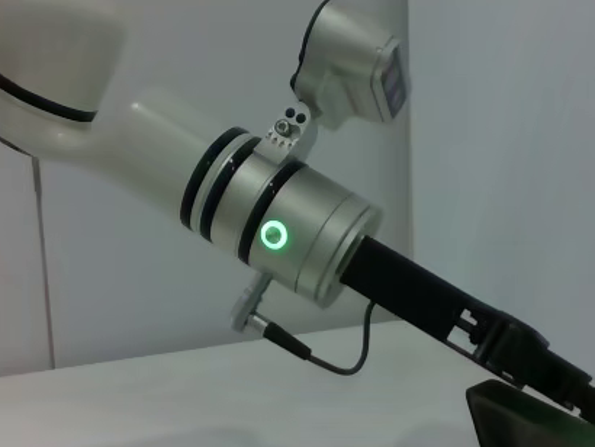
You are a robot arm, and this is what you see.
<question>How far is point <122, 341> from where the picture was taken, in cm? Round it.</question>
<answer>86</answer>
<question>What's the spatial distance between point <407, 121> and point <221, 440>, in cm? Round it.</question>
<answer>45</answer>
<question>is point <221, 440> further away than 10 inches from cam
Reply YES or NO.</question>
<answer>YES.</answer>
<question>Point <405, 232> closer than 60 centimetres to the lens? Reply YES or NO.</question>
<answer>NO.</answer>
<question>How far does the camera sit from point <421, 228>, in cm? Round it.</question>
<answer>92</answer>
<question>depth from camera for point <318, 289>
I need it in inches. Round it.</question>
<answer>16</answer>
